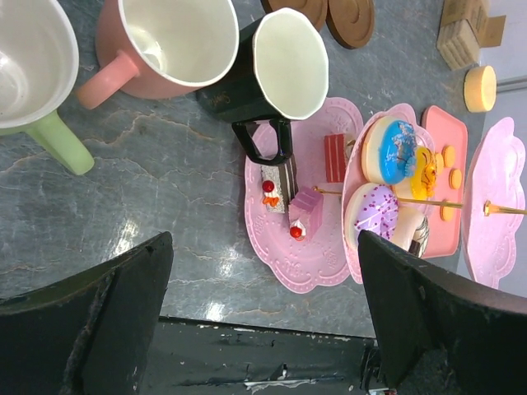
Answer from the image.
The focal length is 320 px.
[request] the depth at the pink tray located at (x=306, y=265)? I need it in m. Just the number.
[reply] 0.429
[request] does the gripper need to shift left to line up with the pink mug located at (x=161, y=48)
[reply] yes
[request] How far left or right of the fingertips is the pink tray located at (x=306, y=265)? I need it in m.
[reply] right 0.053
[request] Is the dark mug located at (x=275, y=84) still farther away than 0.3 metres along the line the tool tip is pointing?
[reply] no
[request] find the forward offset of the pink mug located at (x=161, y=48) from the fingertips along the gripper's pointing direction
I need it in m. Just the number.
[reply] 0.205
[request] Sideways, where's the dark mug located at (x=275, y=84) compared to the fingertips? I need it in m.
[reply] right 0.009
